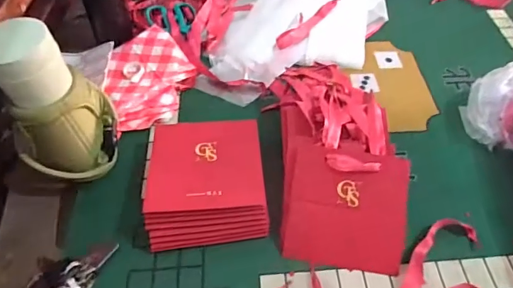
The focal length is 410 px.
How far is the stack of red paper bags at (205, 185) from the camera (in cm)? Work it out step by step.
Edge pixels: (205, 121), (205, 245)
True span ≈ 15.8 cm
Span in pixels = 245 - 121 = 124 px
Depth = focal length * true span / span in pixels = 410 * 15.8 / 124 = 52.2 cm
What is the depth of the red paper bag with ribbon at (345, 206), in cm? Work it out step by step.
Edge pixels: (348, 144), (348, 269)
True span ≈ 15.3 cm
Span in pixels = 269 - 144 = 125 px
Depth = focal length * true span / span in pixels = 410 * 15.3 / 125 = 50.2 cm
